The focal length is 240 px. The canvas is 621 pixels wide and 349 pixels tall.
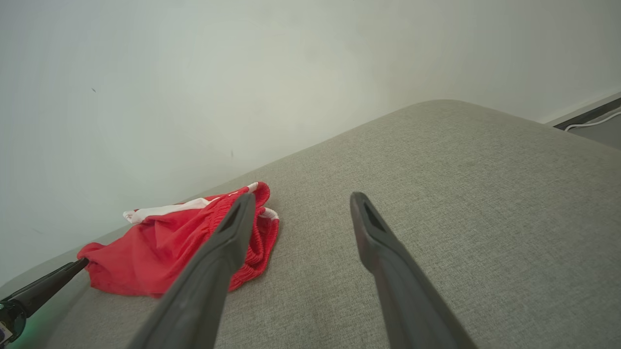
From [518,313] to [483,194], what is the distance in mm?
99

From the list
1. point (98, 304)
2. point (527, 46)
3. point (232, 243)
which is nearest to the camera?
point (232, 243)

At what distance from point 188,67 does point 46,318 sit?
0.43 metres

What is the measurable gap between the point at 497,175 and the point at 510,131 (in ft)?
0.31

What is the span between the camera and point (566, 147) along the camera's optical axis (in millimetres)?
217

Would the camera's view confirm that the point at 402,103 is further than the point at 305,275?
Yes

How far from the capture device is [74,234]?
0.58 metres

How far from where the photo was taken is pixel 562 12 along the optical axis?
0.49 m

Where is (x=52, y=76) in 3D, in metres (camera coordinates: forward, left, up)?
(0.429, 0.493, 0.188)

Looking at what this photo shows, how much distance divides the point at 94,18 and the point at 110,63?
76 millimetres

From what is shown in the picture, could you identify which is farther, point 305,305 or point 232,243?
point 305,305

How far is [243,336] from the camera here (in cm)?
17.2

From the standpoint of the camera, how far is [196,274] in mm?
66

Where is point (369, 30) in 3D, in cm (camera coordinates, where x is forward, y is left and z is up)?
(46.9, -11.7, 28.5)

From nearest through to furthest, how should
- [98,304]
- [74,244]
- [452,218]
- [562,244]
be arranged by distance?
[562,244], [452,218], [98,304], [74,244]

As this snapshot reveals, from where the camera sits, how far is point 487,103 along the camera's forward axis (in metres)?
0.57

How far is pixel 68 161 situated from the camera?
0.50 m

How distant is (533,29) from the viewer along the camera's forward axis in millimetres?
502

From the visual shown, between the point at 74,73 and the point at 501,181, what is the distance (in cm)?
68.5

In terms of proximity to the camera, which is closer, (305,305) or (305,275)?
(305,305)

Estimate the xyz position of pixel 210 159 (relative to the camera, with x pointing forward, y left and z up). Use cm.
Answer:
(54.6, 22.7, 3.5)

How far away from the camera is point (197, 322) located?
58 mm

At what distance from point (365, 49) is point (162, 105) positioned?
42.8 cm
